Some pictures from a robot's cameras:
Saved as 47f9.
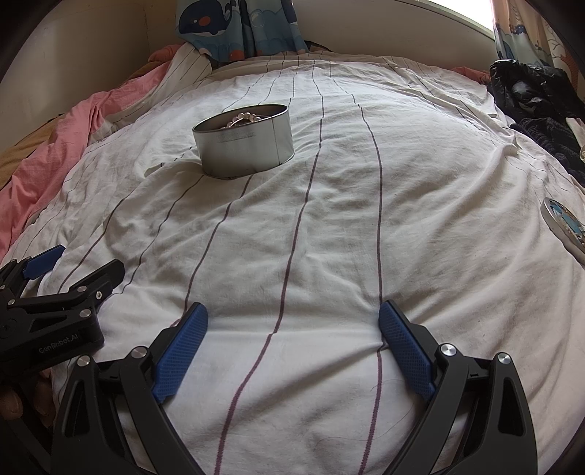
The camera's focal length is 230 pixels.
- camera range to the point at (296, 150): 207mm.
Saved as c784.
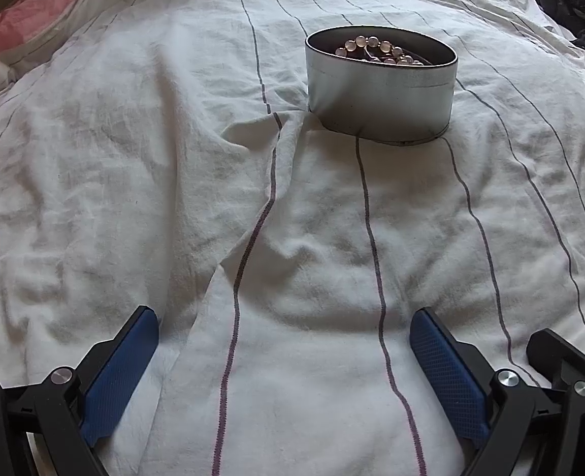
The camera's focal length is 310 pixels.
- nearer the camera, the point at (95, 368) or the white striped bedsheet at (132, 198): The point at (95, 368).
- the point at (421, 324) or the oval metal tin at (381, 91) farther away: The oval metal tin at (381, 91).
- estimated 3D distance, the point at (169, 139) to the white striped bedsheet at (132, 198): 39mm.
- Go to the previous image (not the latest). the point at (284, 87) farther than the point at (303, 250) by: 306mm.
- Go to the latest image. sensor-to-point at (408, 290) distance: 113mm.
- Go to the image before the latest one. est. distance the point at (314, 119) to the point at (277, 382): 282mm.
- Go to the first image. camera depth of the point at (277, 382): 74mm.
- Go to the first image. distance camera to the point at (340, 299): 108mm.
